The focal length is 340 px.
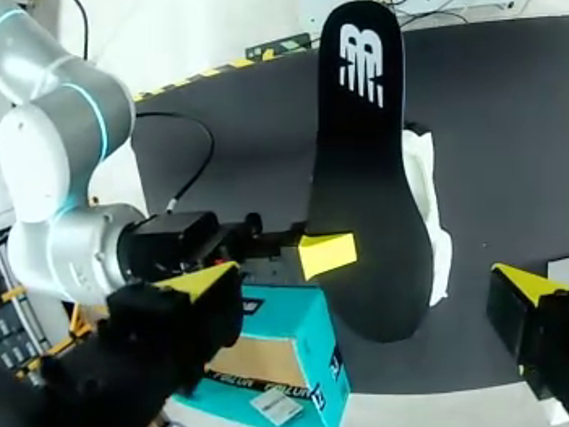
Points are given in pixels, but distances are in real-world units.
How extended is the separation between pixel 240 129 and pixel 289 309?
0.322 meters

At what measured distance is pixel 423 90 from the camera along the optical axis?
44.9cm

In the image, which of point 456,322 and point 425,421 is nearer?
point 456,322

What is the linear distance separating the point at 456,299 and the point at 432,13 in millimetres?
952

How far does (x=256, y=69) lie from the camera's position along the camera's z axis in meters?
0.546

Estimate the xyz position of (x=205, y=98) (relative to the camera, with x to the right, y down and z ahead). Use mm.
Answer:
(-156, -207, 606)

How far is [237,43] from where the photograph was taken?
133.9 cm

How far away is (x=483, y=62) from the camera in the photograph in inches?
15.72

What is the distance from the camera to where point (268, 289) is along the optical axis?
2.158ft

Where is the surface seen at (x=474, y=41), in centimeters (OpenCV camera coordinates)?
(27.1, -24.7, 39.5)

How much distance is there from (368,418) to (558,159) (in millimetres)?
1872

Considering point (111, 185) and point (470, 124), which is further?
point (111, 185)

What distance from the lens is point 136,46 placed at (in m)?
1.588

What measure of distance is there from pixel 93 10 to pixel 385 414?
299.2cm

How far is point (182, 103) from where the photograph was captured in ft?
2.070

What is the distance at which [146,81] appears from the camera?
1617 mm
